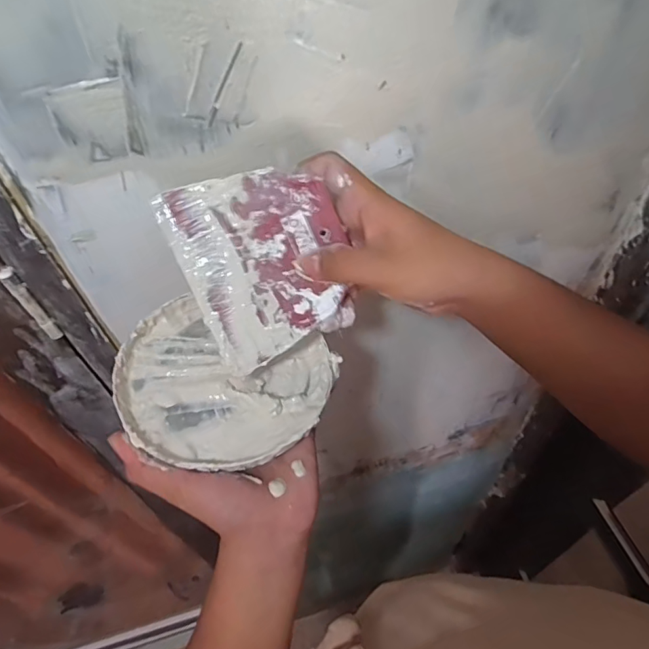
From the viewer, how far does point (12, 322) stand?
1.394 ft

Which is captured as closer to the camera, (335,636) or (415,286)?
(415,286)

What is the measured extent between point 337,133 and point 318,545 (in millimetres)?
1033

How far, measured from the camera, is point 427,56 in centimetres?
34.1

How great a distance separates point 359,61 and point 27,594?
5.994 feet

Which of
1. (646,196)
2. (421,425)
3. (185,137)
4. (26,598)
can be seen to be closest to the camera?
(185,137)

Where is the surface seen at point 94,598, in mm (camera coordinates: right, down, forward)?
(-937, 1113, 1924)

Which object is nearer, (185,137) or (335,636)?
(185,137)

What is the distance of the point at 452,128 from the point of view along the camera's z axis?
1.286ft

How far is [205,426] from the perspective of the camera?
1.080ft

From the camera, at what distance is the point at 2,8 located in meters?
0.257

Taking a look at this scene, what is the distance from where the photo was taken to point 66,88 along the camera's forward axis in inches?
11.52

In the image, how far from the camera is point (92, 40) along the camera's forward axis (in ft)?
0.913

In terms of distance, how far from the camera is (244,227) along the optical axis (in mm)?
304

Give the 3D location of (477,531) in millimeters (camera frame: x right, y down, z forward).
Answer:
(464, 627, 1438)

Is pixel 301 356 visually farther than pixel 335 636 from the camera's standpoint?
No

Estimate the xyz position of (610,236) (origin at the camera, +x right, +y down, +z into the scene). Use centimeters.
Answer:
(32.9, -10.1, 54.6)

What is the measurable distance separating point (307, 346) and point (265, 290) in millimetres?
76

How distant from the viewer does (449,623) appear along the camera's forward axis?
1.237 feet

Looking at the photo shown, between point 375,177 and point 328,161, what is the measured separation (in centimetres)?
10.6

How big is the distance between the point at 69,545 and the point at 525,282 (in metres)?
1.702

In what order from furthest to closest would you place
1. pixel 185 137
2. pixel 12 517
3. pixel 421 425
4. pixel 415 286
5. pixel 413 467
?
1. pixel 12 517
2. pixel 413 467
3. pixel 421 425
4. pixel 185 137
5. pixel 415 286

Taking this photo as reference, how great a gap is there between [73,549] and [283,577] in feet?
5.179
